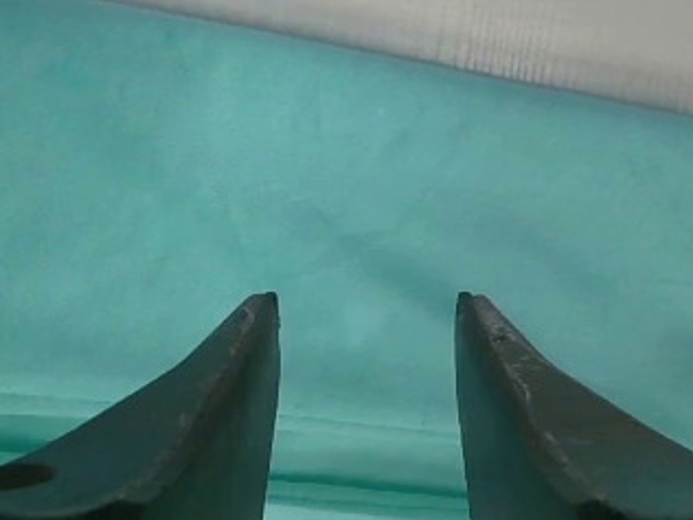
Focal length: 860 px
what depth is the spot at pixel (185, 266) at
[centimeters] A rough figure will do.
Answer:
25 centimeters
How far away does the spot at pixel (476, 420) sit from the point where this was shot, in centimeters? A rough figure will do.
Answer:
12 centimeters
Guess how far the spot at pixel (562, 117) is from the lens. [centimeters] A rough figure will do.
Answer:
26 centimeters
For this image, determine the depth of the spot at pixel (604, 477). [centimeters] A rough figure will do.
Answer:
7 centimeters
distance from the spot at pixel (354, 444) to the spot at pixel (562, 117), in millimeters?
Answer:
123 millimeters
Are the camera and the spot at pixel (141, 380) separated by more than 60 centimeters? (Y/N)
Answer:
N
